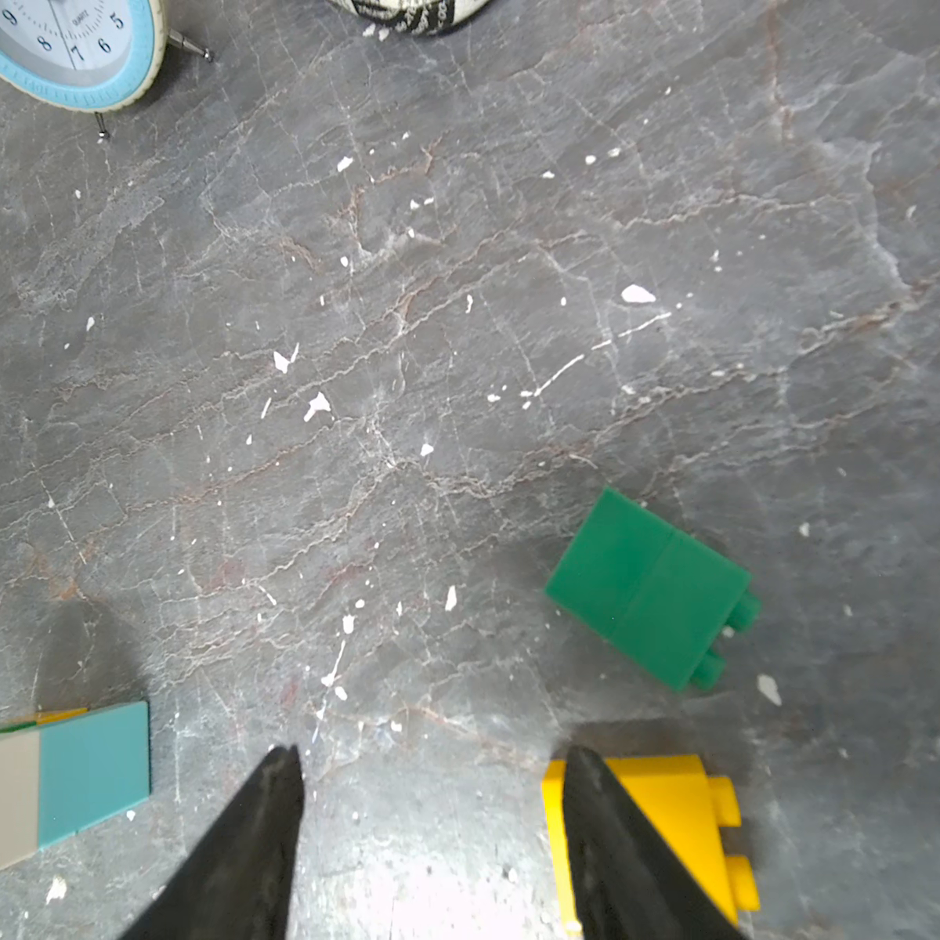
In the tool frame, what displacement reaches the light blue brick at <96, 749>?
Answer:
left 0.114 m, down 0.068 m, forward 0.055 m
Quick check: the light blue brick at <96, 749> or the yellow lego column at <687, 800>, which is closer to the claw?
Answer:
yellow lego column
